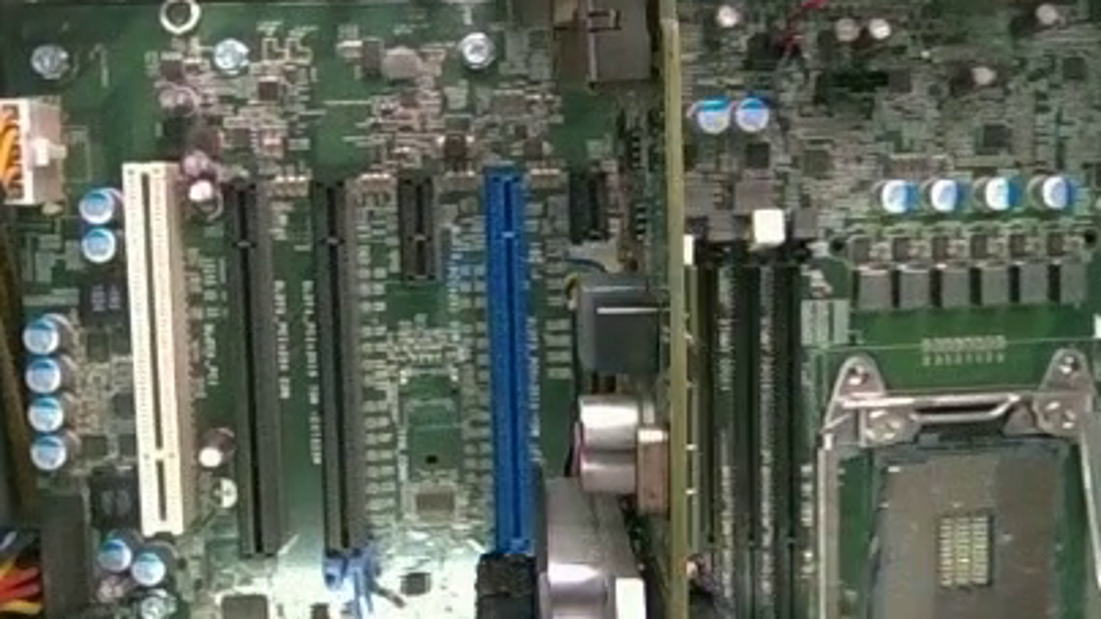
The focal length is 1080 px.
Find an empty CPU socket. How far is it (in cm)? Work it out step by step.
Pixel: (968, 549)
Endpoints: (878, 554), (1080, 554)
Size in the image = 1080 - 878 = 202 px
Actual size ≈ 5.4 cm
Distance from the camera = focal length × actual size / size in the image = 1080 × 5.4 / 202 = 28.9 cm
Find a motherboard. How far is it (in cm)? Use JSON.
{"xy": [377, 385], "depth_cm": 26.1}
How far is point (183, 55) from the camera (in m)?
0.253
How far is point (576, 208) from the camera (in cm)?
25.8
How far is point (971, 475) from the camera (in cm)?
27.1
